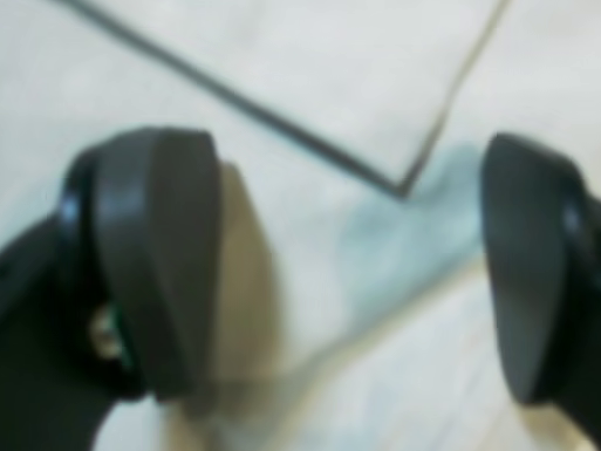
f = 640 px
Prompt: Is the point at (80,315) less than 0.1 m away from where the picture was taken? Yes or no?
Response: Yes

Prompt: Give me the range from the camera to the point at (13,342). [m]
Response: 0.074

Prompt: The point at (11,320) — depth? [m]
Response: 0.074

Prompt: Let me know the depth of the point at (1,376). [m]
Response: 0.073

